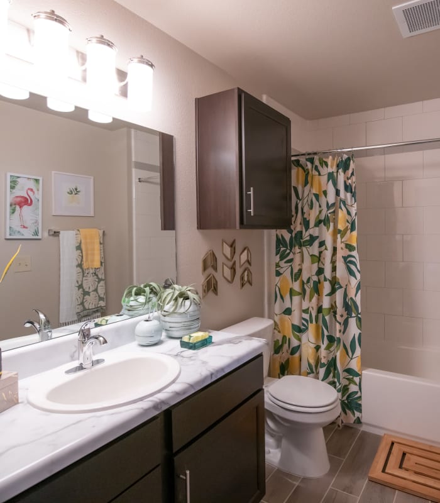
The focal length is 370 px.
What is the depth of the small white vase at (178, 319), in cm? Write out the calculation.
Endpoints: (161, 325), (200, 313)
Physical size ≈ 18.6 cm
Size in pixels = sqrt((200 - 161)^2 + (325 - 313)^2) = 41 px
Depth = focal length * physical size / size in pixels = 370 * 18.6 / 41 = 167.9 cm
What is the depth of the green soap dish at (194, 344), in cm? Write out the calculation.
Endpoints: (180, 346), (212, 341)
Physical size ≈ 13.7 cm
Size in pixels = sqrt((212 - 180)^2 + (346 - 341)^2) = 32 px
Depth = focal length * physical size / size in pixels = 370 * 13.7 / 32 = 158.4 cm
